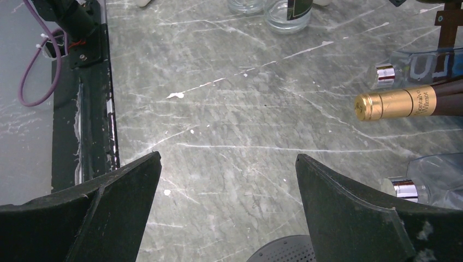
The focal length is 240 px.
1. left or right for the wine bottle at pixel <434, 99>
I'm going with right.
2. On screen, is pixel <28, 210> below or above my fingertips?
In the picture, pixel <28, 210> is below the fingertips.
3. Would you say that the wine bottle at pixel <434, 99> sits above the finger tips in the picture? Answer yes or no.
Yes.
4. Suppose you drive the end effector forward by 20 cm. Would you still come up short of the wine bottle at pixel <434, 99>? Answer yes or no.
no
